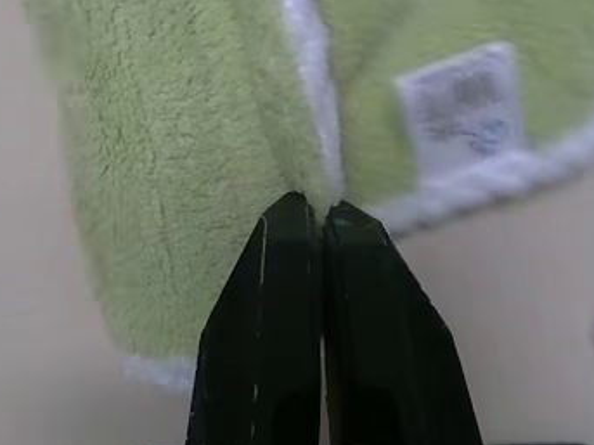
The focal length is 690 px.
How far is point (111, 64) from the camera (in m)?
0.143
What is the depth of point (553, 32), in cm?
18.6
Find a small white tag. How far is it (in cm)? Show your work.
Pixel: (461, 103)
Edges: (452, 57), (479, 163)
Apparent span = √((479 − 452)² + (163 − 57)²) = 109 px
Physical span ≈ 2.8 cm
Depth = focal length × physical span / apparent span = 690 × 2.8 / 109 = 17.7 cm
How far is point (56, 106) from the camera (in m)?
0.149
